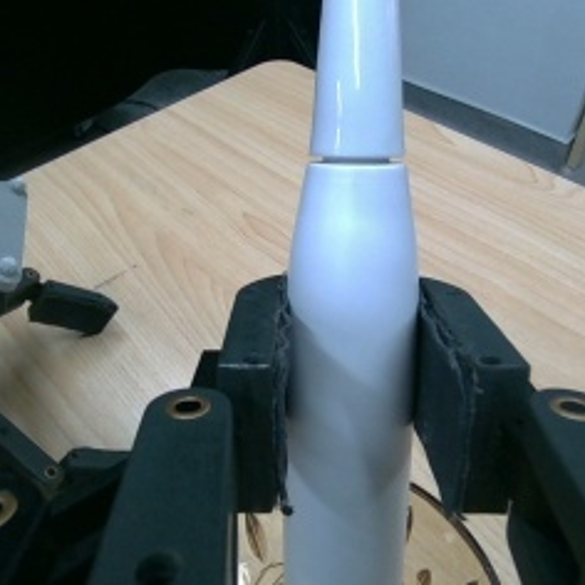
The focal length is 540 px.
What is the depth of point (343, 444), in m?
0.092
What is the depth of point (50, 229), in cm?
36.6
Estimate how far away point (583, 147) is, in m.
1.313
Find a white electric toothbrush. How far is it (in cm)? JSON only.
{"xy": [350, 268], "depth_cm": 8.7}
